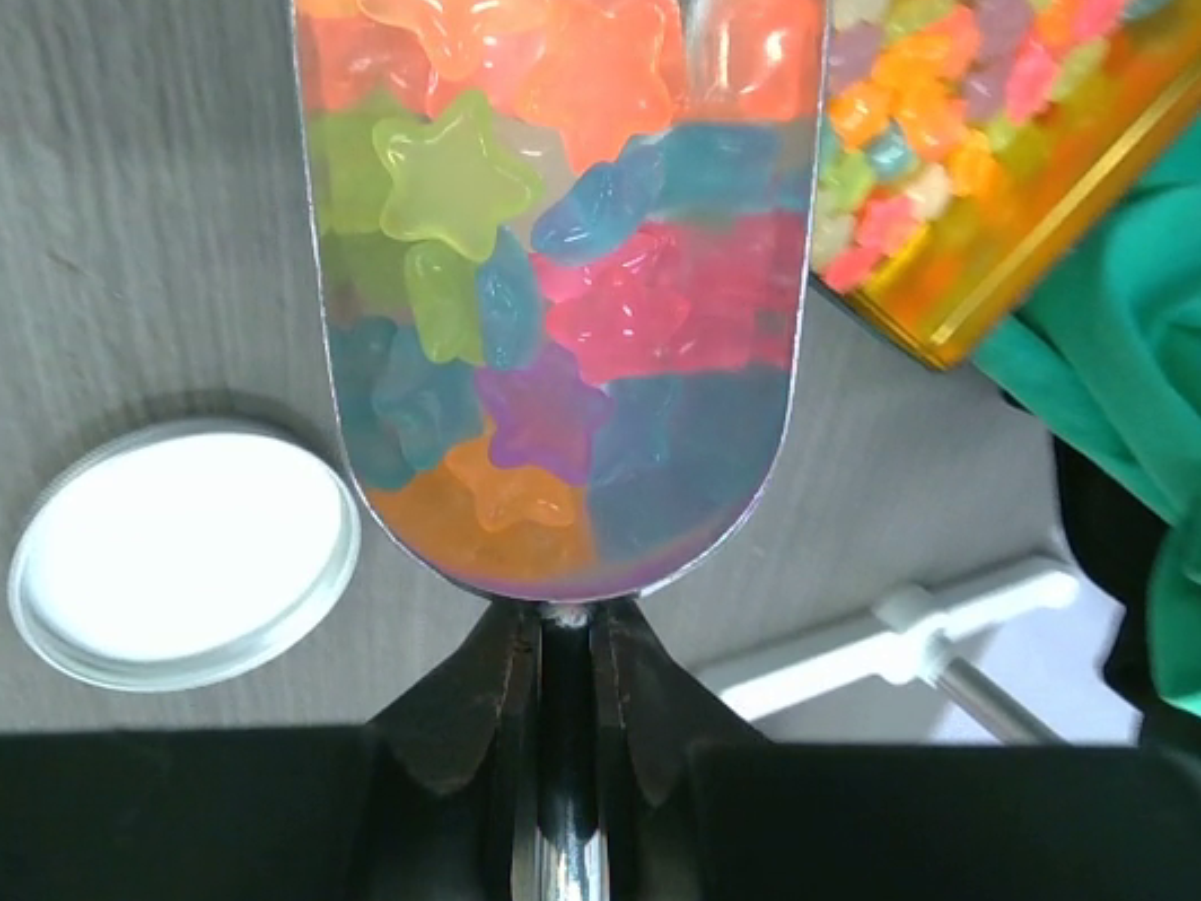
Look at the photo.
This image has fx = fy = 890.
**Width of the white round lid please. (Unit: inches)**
3.4

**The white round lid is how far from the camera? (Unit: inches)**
9.2

